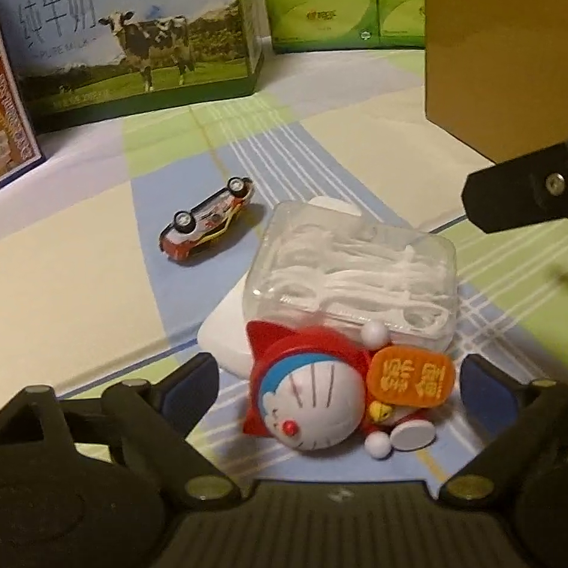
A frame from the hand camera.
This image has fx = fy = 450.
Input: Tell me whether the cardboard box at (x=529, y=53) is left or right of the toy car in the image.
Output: right
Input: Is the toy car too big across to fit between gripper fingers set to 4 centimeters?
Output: no
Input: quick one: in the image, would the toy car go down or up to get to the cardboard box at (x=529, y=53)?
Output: up
